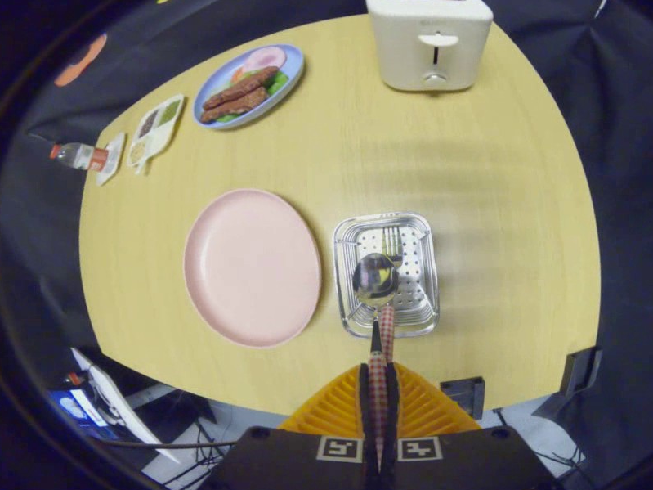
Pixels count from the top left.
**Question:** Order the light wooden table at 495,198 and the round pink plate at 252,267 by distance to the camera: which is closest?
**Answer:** the light wooden table

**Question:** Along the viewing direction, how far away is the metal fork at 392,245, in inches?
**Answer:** about 11.2in

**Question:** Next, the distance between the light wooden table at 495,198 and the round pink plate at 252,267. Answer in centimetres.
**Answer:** about 31.7cm

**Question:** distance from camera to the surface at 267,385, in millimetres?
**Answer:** about 332mm

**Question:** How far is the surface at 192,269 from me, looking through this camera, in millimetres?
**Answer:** about 335mm

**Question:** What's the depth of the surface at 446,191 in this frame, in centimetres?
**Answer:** about 27.4cm

